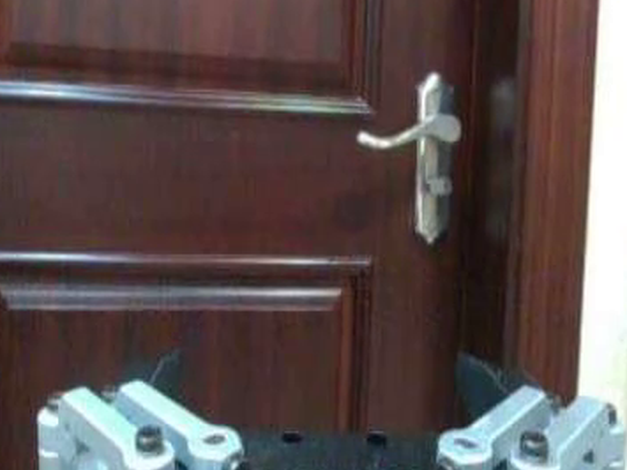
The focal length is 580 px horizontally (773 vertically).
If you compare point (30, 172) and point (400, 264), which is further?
point (400, 264)

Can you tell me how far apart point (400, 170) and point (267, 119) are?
0.164m

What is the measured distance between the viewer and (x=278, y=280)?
0.679 m

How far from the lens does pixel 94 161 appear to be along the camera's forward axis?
2.054 feet

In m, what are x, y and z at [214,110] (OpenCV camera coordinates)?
(-0.112, -0.106, 0.644)

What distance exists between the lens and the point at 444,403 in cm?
73.6

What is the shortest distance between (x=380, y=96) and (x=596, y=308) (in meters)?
0.295

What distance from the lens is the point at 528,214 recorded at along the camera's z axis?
607 millimetres

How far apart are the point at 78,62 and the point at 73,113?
4.2 centimetres

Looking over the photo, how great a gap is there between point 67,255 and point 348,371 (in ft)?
1.116

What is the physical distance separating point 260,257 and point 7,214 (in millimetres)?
279

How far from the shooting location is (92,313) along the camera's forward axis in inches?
25.40

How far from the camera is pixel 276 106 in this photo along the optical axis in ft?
2.152

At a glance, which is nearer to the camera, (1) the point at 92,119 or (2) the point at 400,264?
(1) the point at 92,119

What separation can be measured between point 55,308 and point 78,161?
125mm

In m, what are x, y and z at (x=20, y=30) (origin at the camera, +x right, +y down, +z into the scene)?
(-0.316, -0.165, 0.598)

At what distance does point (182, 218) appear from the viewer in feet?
2.135

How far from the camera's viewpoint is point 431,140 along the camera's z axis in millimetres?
677

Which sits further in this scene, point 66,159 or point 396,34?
point 396,34

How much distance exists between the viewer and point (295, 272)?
682mm

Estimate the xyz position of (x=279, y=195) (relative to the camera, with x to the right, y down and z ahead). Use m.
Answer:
(-0.039, -0.035, 0.668)
